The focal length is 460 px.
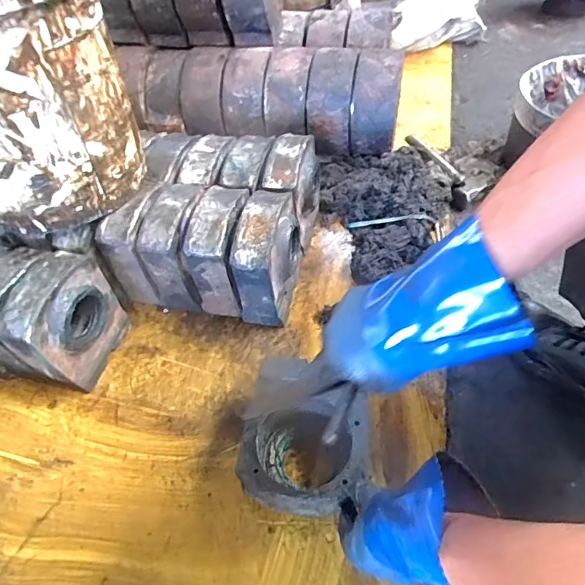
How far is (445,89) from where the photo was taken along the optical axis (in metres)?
1.347

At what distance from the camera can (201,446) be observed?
65.1 cm

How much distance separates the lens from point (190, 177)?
79.6cm

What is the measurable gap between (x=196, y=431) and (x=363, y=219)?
50.2cm

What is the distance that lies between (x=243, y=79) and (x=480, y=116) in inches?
24.20

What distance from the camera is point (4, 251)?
70.5 centimetres

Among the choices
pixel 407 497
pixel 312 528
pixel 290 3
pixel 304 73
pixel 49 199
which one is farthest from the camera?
pixel 290 3

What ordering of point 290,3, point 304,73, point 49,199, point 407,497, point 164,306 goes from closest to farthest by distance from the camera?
1. point 407,497
2. point 49,199
3. point 164,306
4. point 304,73
5. point 290,3

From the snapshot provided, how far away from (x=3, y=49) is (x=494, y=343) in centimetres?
58.0

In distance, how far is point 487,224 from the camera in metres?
0.333

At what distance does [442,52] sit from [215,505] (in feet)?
4.756

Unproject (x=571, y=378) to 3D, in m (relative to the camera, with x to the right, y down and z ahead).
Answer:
(0.383, 0.119, 0.630)

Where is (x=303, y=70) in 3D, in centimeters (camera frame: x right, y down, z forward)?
(2.3, -45.5, 94.2)

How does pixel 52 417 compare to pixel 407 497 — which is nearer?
pixel 407 497

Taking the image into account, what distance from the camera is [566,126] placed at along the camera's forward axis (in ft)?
1.065

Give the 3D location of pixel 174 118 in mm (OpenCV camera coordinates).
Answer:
(-264, -390, 1026)

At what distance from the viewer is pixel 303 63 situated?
946mm

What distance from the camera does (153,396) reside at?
27.96 inches

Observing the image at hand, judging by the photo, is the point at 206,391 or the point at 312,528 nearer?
the point at 312,528

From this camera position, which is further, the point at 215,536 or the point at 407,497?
the point at 215,536

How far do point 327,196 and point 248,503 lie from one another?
0.614 metres

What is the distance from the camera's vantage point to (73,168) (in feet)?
2.082

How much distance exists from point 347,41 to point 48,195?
0.768m
